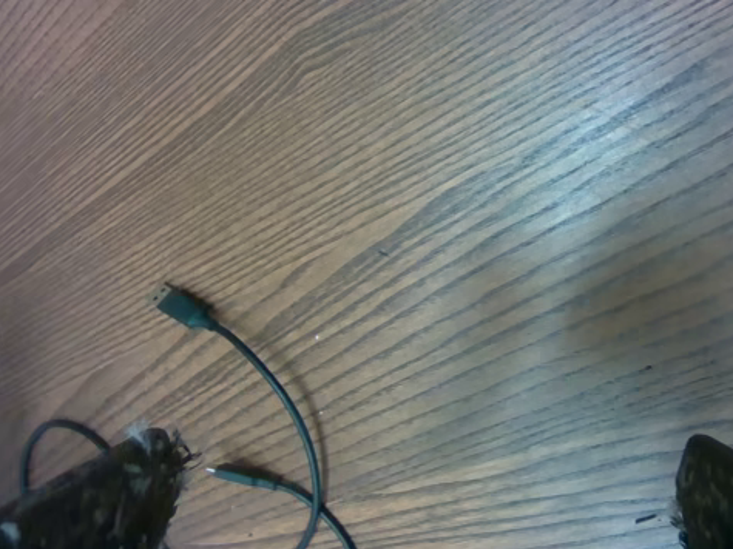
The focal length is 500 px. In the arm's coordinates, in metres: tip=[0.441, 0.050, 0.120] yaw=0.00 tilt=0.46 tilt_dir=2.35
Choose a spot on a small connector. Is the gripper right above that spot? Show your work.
Small connector: at (172, 299)
Going straight down, the gripper lands at: (535, 326)
Offset right in the image ~ -0.199 m
Offset up in the image ~ 0.000 m
Image right, in the arm's axes = (cos(yaw), sin(yaw)) = (cos(0.00), sin(0.00)) = (1.000, 0.000)
Image up, in the arm's axes = (-sin(yaw), cos(yaw)) = (0.000, 1.000)
Move = offset right * image right + offset up * image up = -0.199 * (1.000, 0.000) + 0.000 * (0.000, 1.000) = (-0.199, 0.000) m
New position = tip + move = (0.441, 0.050) + (-0.199, 0.000) = (0.242, 0.050) m
Length of the move = sqrt((-0.199)**2 + 0.000**2) = 0.199 m
Lined up (within 0.02 m)? 0.199 >= 0.02, so no
